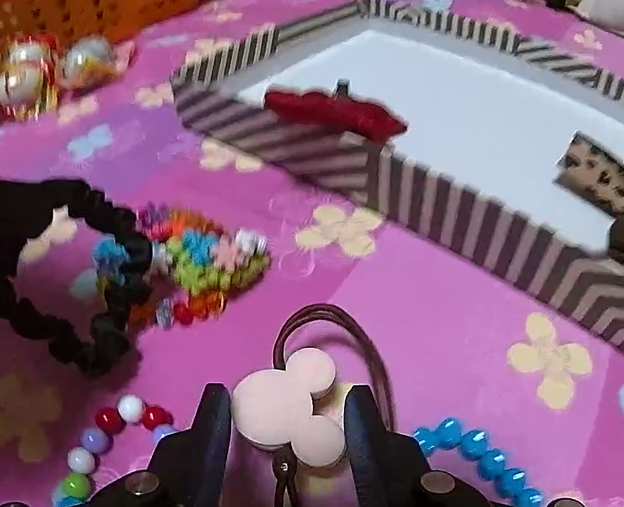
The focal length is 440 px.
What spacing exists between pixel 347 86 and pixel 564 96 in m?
0.192

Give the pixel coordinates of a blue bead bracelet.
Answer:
(477,452)

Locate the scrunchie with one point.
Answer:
[74, 308]

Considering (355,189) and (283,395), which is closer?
(283,395)

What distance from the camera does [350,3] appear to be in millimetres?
349

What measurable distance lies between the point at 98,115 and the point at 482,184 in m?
0.273

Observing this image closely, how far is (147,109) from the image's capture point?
300 millimetres

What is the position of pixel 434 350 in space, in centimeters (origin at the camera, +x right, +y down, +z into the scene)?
(4.5, 3.5, 15.6)

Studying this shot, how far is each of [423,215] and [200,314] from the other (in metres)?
0.101

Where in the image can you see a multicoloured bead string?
[103,445]

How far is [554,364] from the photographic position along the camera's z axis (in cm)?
14.9

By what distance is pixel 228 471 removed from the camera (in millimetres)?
127

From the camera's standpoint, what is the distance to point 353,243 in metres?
0.195

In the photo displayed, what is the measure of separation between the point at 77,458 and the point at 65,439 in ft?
0.052

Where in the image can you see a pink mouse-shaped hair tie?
(286, 413)

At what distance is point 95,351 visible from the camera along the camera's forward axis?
0.136m

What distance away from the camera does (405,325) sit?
0.541ft

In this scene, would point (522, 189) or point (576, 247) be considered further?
point (522, 189)

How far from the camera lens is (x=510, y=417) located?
13.6 cm

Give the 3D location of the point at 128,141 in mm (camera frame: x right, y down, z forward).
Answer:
(-119, -76, 269)

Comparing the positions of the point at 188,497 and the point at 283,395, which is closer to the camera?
the point at 188,497
